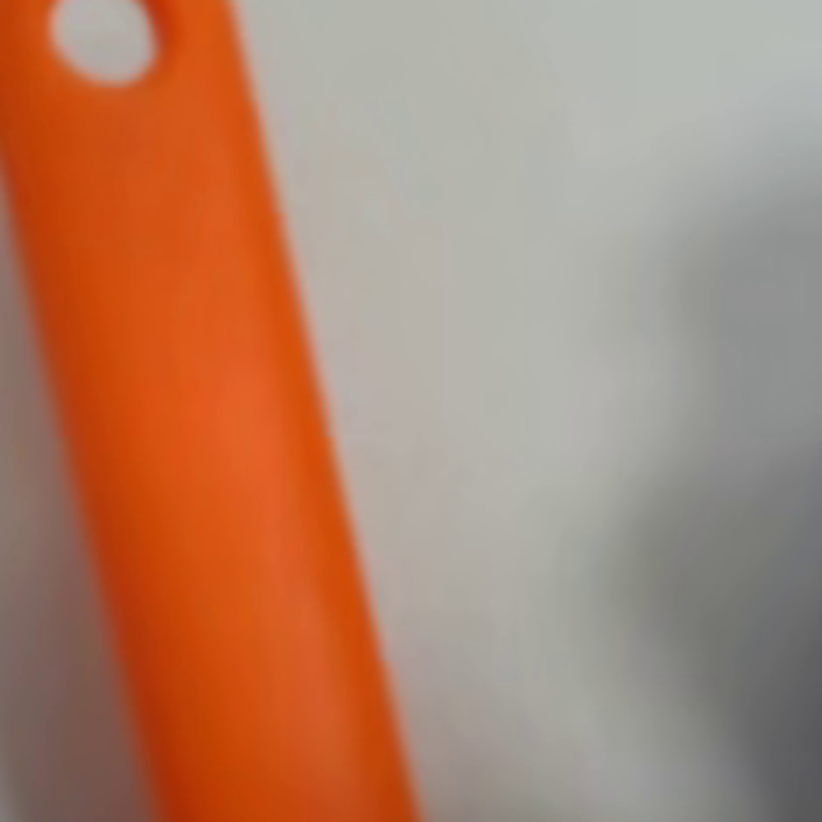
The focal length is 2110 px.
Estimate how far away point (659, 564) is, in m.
0.127
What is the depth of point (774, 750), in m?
0.127
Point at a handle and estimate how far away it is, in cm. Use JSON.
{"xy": [236, 715], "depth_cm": 11.2}
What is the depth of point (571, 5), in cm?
12.7
